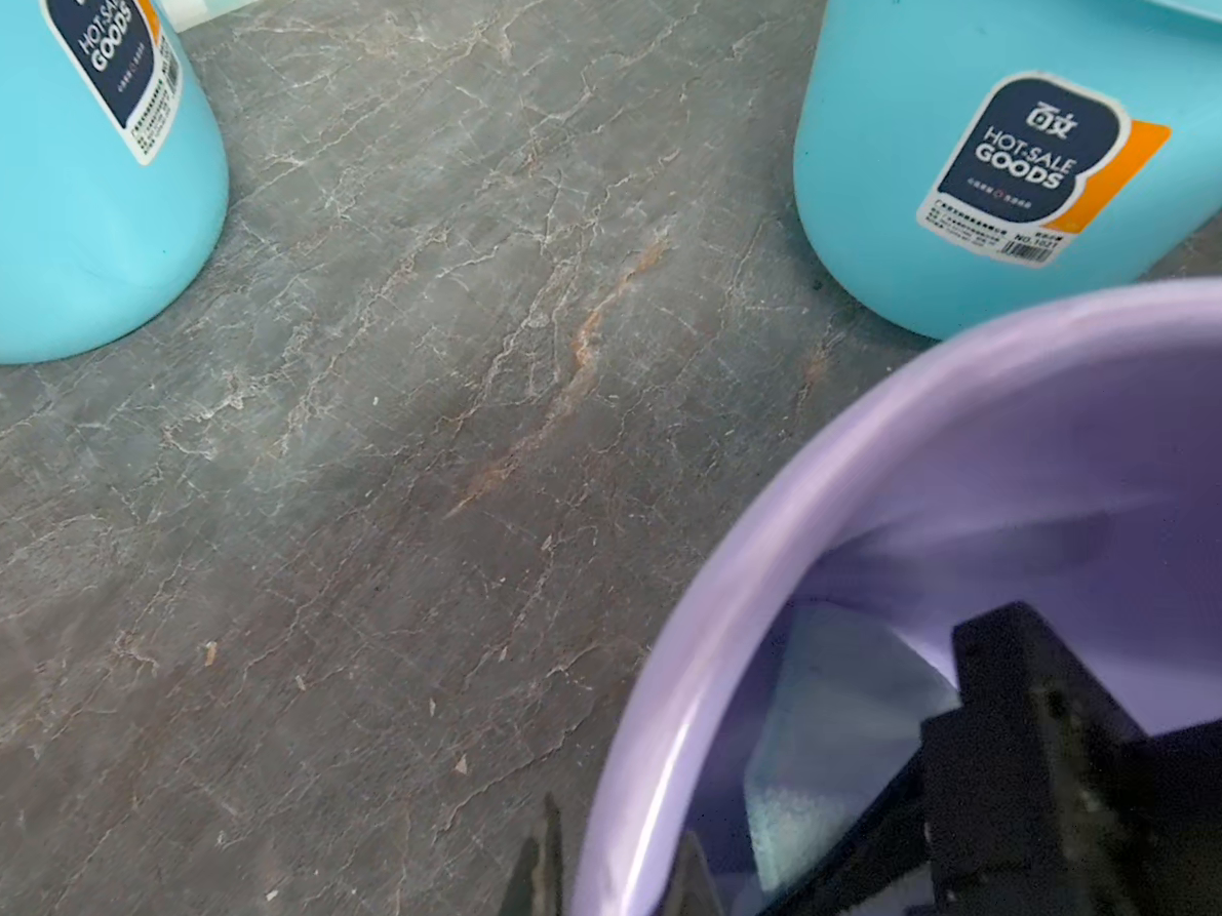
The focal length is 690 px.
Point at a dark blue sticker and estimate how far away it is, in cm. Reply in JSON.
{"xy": [1043, 136], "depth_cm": 22.1}
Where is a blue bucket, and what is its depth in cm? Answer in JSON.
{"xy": [1078, 64], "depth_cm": 19.8}
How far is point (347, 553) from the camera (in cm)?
29.4
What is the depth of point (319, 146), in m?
0.38
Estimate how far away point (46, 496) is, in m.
0.30
